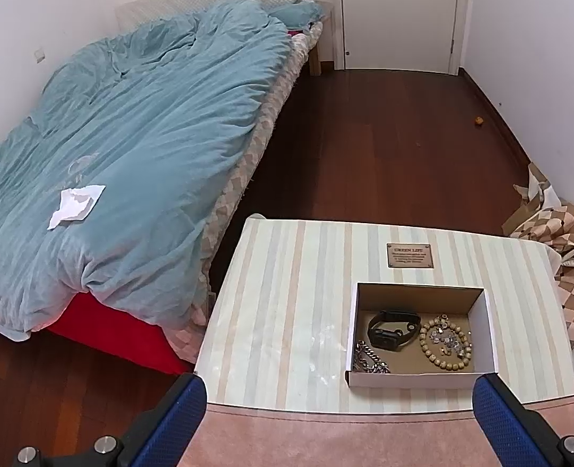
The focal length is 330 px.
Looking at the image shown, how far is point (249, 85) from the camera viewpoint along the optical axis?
32.22 inches

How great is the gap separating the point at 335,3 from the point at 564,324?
2268 mm

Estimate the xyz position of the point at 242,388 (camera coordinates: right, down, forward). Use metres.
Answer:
(-0.066, 0.206, 0.405)

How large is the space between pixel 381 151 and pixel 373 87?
76.6 cm

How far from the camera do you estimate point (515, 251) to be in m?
0.471

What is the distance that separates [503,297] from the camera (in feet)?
1.378

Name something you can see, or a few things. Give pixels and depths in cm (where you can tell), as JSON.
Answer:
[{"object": "black smartwatch", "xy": [391, 329], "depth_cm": 42.2}, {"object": "silver chain", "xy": [370, 359]}, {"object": "shallow cardboard box", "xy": [420, 334], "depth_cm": 40.3}, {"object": "bench", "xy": [283, 303], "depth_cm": 48.4}, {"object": "wooden bead bracelet", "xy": [444, 345]}]

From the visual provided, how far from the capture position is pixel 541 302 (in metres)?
0.398

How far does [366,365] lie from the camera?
1.290ft

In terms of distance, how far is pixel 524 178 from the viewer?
121.9 cm

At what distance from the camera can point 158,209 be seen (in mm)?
487

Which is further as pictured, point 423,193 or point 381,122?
point 381,122

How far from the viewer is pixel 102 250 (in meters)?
0.437

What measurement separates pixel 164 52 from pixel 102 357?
146.2 cm

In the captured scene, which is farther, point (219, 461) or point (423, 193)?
point (423, 193)

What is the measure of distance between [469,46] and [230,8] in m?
1.587

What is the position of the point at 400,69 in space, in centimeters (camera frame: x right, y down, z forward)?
(79.1, -127.0, 213.7)

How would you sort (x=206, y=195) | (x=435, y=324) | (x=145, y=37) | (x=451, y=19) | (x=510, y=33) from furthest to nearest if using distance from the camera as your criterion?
(x=451, y=19) → (x=145, y=37) → (x=510, y=33) → (x=206, y=195) → (x=435, y=324)
